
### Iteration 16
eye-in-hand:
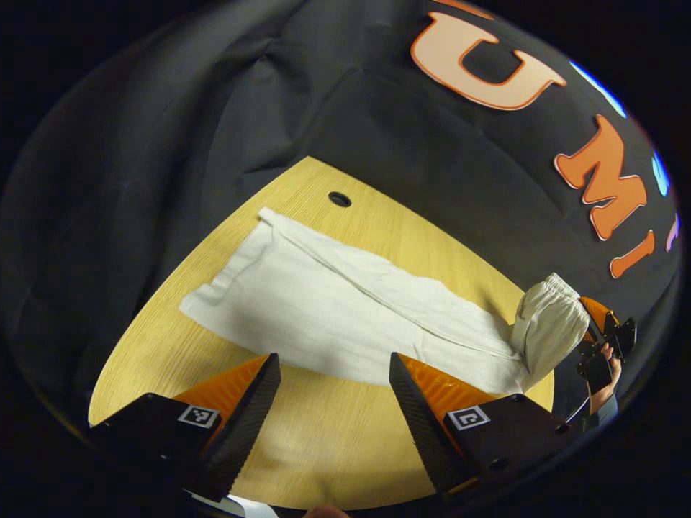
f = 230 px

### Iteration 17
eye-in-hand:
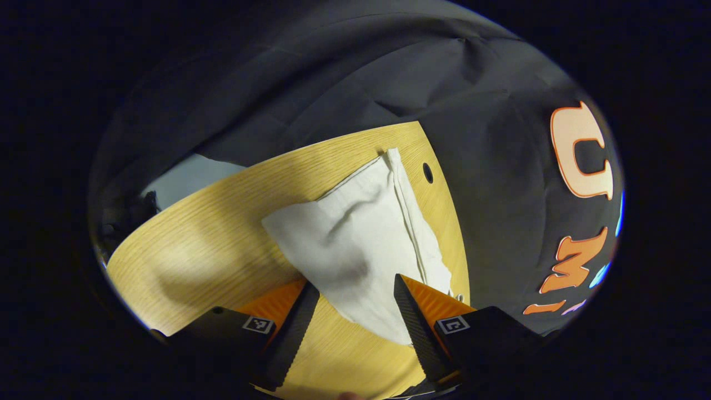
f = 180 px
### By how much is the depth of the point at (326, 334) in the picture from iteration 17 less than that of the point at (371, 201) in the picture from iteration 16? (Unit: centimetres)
44.9cm.

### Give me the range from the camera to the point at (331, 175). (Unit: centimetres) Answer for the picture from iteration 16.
57.5cm.

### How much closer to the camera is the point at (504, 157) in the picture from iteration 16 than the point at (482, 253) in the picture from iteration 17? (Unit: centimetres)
16.8cm.

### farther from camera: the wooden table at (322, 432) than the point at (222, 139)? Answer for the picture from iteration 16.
Nope.

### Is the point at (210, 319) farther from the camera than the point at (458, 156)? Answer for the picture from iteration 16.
Nope.

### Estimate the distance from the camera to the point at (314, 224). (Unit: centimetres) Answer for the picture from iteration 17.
14.9cm.

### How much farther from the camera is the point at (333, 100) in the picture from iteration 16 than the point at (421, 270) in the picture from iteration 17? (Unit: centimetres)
15.5cm.

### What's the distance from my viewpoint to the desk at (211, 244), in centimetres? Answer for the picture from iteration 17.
8.8cm.

